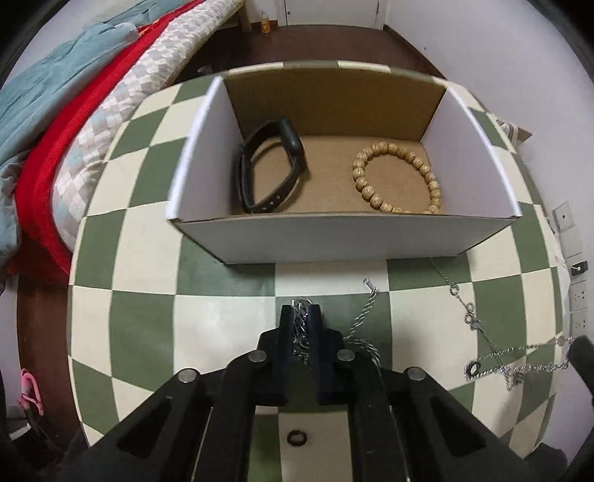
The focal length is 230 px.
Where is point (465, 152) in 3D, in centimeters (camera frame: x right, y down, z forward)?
(11.9, -7.1, 11.9)

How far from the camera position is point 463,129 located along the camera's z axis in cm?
11.5

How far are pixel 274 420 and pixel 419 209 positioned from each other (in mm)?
187

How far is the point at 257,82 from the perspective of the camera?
0.13m

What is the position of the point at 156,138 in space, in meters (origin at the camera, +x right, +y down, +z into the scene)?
(-0.165, -0.131, 0.202)

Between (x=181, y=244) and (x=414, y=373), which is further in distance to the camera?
(x=181, y=244)

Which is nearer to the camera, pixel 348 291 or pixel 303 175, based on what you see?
pixel 348 291

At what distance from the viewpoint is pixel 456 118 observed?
119 mm

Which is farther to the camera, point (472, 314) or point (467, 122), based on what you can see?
point (472, 314)

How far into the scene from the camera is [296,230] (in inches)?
3.84

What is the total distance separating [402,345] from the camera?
0.13 meters

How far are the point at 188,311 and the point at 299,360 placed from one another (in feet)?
0.28

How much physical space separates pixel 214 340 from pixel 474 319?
7.62 inches

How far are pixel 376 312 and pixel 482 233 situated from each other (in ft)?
0.28

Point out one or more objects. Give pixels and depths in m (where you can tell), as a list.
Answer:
- small dark ring (297, 438)
- table (129, 315): 0.144 m
- bed (75, 110)
- black wristband (270, 167): 0.175 m
- open cardboard box (334, 241): 0.113 m
- wooden bead bracelet (397, 178)

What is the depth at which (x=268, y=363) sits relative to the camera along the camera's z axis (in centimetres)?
7.7

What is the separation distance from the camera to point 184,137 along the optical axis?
0.649 feet

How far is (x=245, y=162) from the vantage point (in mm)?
157
